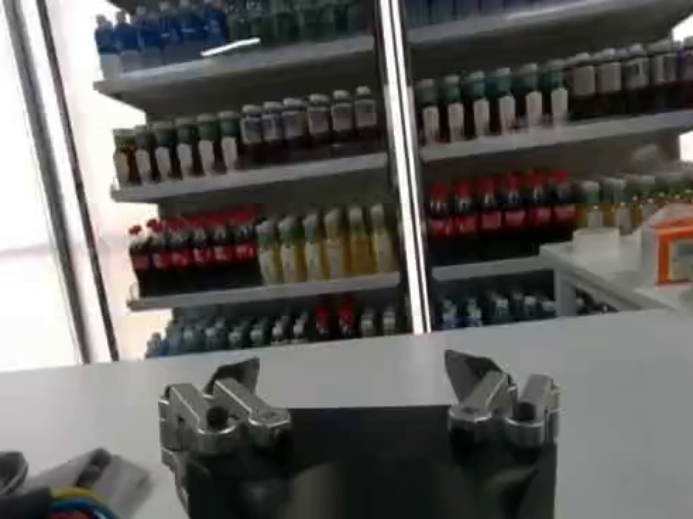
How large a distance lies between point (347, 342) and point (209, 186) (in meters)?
0.946

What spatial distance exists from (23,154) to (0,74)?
1.182 ft

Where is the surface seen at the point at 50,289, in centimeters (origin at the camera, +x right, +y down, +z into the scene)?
(-145.6, 15.0, 226.8)

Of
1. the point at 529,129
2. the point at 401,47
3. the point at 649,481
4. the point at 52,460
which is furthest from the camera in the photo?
the point at 529,129

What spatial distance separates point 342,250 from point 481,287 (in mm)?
507

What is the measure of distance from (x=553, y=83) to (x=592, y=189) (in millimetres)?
322

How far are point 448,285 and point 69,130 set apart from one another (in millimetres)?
1275

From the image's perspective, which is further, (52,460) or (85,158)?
(85,158)

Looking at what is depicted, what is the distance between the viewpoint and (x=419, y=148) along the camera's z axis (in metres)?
1.362

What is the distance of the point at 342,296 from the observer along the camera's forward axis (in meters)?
1.577

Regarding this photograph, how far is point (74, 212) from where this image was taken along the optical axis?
2.181 metres

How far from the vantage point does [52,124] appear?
6.980 ft

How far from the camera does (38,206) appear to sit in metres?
2.205

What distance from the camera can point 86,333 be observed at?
2.240 meters

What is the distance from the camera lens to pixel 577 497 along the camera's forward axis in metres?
0.314

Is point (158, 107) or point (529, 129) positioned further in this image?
point (158, 107)

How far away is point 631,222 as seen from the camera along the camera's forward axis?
133.4cm

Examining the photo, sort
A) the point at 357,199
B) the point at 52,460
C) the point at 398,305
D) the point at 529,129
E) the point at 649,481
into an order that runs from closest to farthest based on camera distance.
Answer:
the point at 649,481 → the point at 52,460 → the point at 529,129 → the point at 398,305 → the point at 357,199

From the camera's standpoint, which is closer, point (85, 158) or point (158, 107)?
point (158, 107)

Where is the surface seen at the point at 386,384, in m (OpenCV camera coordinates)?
(0.044, 0.139, 0.518)

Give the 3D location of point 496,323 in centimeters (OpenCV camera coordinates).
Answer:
(44.7, 19.2, 139.3)

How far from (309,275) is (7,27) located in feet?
6.104

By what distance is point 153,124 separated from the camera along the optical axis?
1.509 meters
